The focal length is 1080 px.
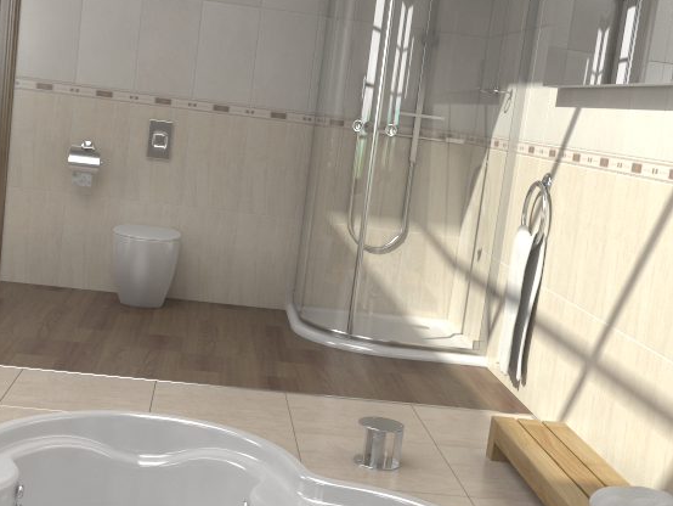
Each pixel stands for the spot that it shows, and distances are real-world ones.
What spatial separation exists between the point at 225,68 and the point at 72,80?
0.79 meters

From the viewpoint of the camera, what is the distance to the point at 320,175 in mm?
5259

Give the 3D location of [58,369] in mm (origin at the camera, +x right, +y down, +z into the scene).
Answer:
(-1063, 444, 4103)

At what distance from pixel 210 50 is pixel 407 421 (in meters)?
2.51

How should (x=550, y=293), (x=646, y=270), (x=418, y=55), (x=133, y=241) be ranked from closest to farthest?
(x=646, y=270) → (x=550, y=293) → (x=418, y=55) → (x=133, y=241)

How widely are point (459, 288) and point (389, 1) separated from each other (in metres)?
1.35

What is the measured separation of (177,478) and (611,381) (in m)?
1.48

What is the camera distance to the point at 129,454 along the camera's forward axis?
11.8 feet

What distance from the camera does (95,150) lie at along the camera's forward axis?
18.5 ft

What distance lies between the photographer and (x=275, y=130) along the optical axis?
5.72 metres

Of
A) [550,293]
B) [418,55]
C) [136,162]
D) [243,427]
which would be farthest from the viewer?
[136,162]

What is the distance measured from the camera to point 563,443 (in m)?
3.49

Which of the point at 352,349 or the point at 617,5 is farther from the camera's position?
the point at 352,349

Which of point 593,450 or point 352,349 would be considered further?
point 352,349

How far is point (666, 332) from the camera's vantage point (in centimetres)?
321

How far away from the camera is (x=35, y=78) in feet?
18.2

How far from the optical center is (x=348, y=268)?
5.08 metres

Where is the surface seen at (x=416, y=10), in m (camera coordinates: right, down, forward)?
(0.36, -1.09, 4.87)

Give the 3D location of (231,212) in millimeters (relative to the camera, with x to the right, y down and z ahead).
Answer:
(-562, -217, 5758)

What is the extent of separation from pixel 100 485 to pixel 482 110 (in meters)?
2.47

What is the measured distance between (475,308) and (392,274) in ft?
1.41

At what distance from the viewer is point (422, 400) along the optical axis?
4321 mm

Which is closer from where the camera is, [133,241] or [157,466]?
[157,466]
